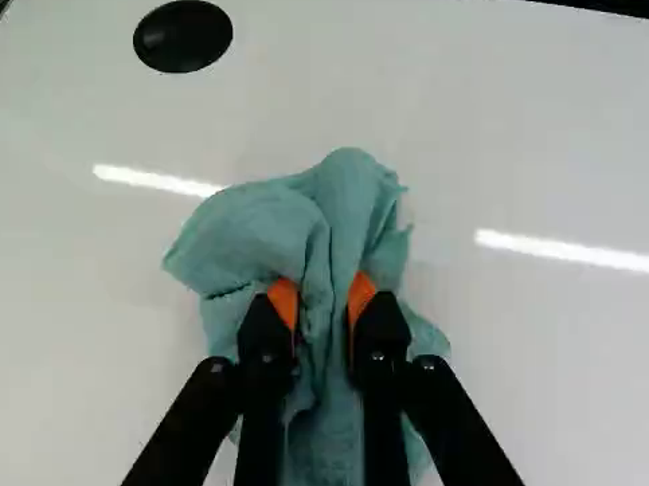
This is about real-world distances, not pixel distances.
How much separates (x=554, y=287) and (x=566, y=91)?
173mm

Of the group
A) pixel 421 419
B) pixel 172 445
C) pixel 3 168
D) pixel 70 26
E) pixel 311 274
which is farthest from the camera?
pixel 70 26

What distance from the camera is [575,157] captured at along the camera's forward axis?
0.810 feet

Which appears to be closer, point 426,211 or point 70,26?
point 426,211

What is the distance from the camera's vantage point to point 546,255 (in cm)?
22.4

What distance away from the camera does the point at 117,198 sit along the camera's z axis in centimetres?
22.8

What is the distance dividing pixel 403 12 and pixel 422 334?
28.7cm

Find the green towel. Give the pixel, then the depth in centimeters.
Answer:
(337, 210), 15.6 centimeters

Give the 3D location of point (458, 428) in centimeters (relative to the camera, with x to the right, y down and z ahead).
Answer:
(4.1, 5.8, 10.2)

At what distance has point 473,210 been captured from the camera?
23.3cm

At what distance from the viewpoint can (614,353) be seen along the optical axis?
20.7 cm

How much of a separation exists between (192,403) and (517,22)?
387 mm

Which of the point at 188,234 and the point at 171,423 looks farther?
the point at 188,234

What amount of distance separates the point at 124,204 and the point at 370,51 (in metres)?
0.236

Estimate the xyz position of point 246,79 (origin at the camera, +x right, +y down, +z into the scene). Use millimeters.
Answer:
(-66, -138, 261)

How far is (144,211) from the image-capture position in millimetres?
226

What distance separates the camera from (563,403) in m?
0.198

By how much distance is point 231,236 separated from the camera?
0.167m
